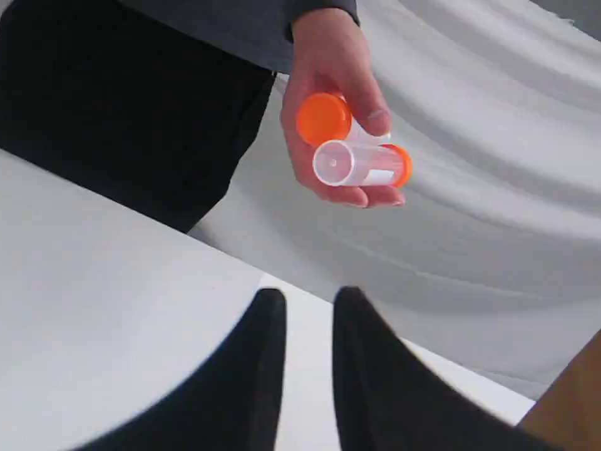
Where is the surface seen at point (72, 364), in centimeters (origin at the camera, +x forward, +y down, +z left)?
(43.1, 10.3, 17.0)

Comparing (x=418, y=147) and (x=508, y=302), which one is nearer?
(x=418, y=147)

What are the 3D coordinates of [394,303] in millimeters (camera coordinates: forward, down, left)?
(1424, 194, -234)

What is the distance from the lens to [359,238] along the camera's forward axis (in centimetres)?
130.2

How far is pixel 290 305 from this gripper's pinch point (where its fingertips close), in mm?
562

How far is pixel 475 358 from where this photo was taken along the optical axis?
5.085ft

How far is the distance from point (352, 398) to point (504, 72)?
1.160 meters

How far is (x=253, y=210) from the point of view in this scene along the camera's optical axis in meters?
1.250

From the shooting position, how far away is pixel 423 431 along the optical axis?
66 millimetres

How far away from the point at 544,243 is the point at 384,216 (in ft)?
1.280

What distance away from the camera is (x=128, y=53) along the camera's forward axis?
0.689 metres

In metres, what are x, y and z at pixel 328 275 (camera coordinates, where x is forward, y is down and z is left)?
(1.364, 0.121, -0.067)

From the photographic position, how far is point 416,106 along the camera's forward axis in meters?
1.122

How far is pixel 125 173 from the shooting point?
758 mm

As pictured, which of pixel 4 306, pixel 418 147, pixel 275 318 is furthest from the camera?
pixel 418 147

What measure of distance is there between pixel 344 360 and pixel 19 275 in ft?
1.508

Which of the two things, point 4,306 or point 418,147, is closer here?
point 4,306

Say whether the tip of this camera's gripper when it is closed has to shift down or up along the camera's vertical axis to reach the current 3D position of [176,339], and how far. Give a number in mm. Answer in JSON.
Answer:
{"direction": "down", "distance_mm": 79}

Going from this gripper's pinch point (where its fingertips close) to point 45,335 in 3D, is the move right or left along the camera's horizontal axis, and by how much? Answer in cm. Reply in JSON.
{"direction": "left", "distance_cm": 19.8}

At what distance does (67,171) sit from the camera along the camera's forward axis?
29.35 inches

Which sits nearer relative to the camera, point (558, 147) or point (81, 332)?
point (81, 332)

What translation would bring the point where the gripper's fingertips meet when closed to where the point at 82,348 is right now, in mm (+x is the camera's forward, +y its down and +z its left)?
(326, 73, 172)

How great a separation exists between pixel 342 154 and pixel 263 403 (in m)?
0.262

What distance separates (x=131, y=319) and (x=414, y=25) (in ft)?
2.657

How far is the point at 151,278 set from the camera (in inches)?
23.01

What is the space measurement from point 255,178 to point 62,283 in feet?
2.378

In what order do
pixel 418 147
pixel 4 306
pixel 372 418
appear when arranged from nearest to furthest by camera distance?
pixel 372 418, pixel 4 306, pixel 418 147
